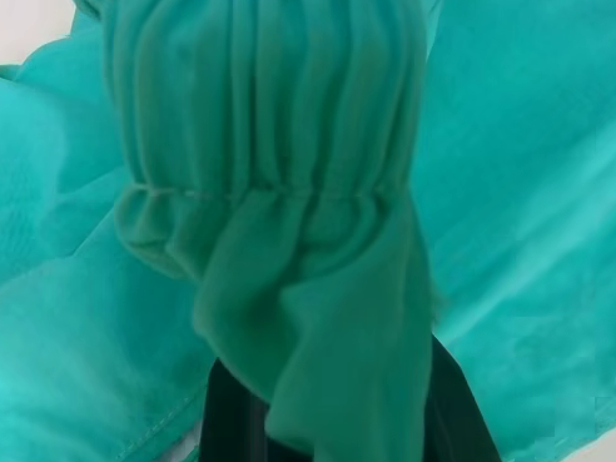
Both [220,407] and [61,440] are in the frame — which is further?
[61,440]

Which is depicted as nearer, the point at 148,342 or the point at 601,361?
the point at 148,342

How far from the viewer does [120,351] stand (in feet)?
0.293

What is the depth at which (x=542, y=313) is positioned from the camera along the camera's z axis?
6.68 inches

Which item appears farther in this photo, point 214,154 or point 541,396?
point 541,396

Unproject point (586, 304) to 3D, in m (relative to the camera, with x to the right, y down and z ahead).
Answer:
(0.092, 0.024, 0.168)

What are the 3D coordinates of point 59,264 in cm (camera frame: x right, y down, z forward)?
(-4.9, 0.7, 9.4)

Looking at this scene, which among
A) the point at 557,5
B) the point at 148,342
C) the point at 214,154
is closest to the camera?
the point at 214,154

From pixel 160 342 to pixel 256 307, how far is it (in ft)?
0.114

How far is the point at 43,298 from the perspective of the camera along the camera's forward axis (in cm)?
9.2

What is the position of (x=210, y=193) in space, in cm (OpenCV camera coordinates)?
(-1.2, -0.5, 6.1)

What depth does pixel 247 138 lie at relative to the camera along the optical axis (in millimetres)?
58

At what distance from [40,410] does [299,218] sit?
0.227 ft

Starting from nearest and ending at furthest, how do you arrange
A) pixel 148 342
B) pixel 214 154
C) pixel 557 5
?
pixel 214 154, pixel 148 342, pixel 557 5

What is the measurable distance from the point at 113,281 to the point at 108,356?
0.014 metres

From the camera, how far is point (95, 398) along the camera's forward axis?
9.2 centimetres

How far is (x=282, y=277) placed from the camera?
0.062m

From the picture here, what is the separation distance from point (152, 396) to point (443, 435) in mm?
57

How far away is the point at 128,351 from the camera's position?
0.293 feet

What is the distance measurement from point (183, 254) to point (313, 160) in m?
0.020

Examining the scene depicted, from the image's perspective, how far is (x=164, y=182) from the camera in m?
0.059

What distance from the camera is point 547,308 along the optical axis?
0.556 feet

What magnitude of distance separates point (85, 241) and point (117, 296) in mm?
18
